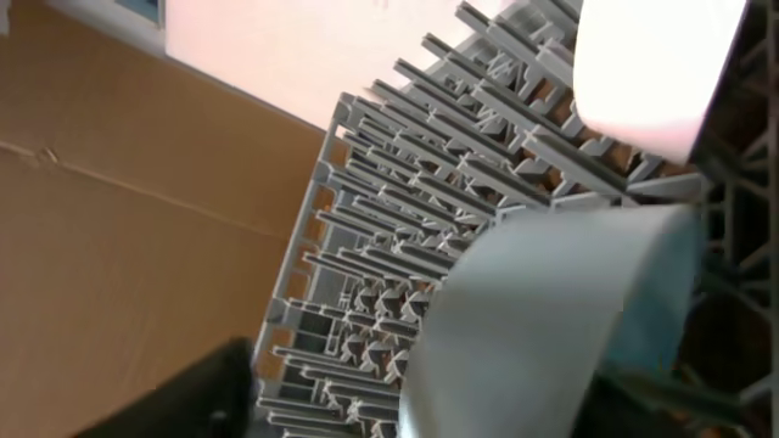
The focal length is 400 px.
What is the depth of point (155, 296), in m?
0.595
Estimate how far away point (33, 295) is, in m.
0.528
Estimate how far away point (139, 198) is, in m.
0.596
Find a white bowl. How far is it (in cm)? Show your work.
Location: (644, 61)
Edges: (578, 34), (719, 83)
Size in the image = sqrt((719 - 578)**2 + (83 - 34)**2) = 149 px
Real size ~ 5.2 cm
Distance = focal length * real size / size in the image = 400 * 5.2 / 149 = 14.0 cm
